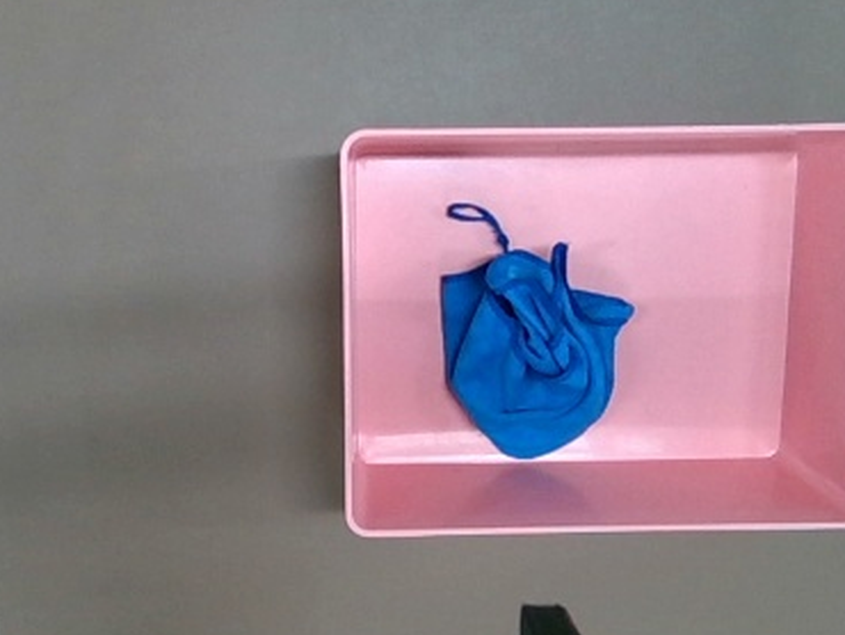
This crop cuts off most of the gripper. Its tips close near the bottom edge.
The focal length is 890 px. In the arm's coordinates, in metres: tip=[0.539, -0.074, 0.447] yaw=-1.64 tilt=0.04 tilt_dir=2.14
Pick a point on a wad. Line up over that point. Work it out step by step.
Wad: at (533, 355)
Going straight down, the gripper lands at: (315, 300)
Offset right in the image ≈ 0.140 m
Offset up in the image ≈ -0.030 m
Image right, in the arm's axes = (cos(yaw), sin(yaw)) = (cos(-1.64), sin(-1.64)) = (-0.069, -0.998)
Image up, in the arm's axes = (-sin(yaw), cos(yaw)) = (0.998, -0.069)
Move = offset right · image right + offset up · image up = 0.140 · (-0.069, -0.998) + (-0.030) · (0.998, -0.069) = (-0.040, -0.138) m
Target = tip + move = (0.539, -0.074) + (-0.040, -0.138) = (0.499, -0.212) m
Length of the move = √((-0.040)² + (-0.138)²) = 0.144 m
Lined up before the move (within 0.02 m)? 0.144 ≥ 0.02, so no
